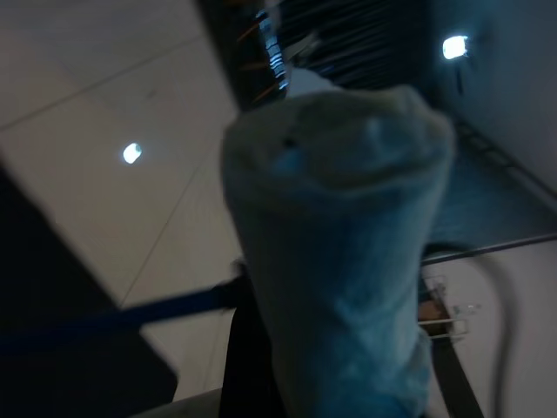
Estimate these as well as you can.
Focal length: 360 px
How far off is pixel <266, 244> from whoever took this picture? Report lengths in cm. Tell me briefly.
Answer:
I'd estimate 6.7 cm.
Pixel <312, 217> is how far from the camera? Report lengths in cm. Tell me briefly.
Answer:
Somewhere near 7.4 cm.
How far off is pixel <372, 115> from whoever took this picture? Report lengths in cm. Tell me briefly.
Answer:
About 6.9 cm from the camera.
Q: distance between pixel <439, 138> and pixel <312, 217>? Report lengths in cm. Tell me briefly.
Answer:
Estimated: 2.9 cm.
Camera-to-pixel <418, 192> range? Report lengths in cm. Tell me briefly.
Answer:
Roughly 6.6 cm from the viewpoint.
i need the depth for pixel <439, 138>
Report lengths in cm. Tell me briefly.
Answer:
Approximately 6.6 cm.
Camera-to-pixel <404, 146> range? Report lengths in cm. Tell me briefly.
Answer:
6.5 cm.
